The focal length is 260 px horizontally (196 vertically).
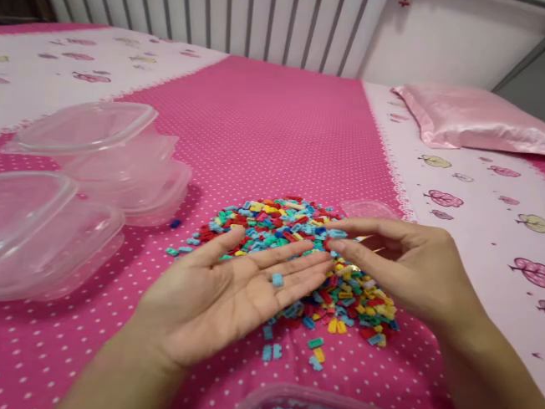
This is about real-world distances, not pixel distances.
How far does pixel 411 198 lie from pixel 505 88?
131.0 cm

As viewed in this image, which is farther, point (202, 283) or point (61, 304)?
point (61, 304)

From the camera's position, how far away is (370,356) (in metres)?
0.236

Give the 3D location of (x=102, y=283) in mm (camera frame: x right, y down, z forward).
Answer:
(-165, 103, 287)

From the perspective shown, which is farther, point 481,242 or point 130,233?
point 481,242

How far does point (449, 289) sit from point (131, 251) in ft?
1.034

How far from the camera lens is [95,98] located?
671 mm

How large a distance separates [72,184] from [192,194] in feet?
0.570

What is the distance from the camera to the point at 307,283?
215 millimetres

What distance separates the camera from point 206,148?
0.543m

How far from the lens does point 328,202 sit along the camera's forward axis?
1.413ft

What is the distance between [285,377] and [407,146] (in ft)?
2.431

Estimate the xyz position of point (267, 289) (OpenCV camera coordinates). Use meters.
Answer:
(-0.003, 0.090, 0.211)

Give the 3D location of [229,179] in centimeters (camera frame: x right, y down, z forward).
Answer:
(-6.8, -5.4, 45.7)

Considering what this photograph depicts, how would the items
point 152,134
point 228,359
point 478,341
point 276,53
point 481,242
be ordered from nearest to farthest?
point 478,341 → point 228,359 → point 152,134 → point 481,242 → point 276,53

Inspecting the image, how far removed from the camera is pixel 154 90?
779mm

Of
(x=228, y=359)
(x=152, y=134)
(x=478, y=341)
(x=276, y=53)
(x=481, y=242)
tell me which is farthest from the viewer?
(x=276, y=53)

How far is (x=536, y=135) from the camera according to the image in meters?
0.699

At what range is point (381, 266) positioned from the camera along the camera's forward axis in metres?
0.166

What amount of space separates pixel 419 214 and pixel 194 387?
1.401ft

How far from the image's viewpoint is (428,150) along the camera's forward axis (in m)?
0.701

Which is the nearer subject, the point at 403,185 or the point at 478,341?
the point at 478,341

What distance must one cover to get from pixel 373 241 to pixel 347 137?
1.898 ft
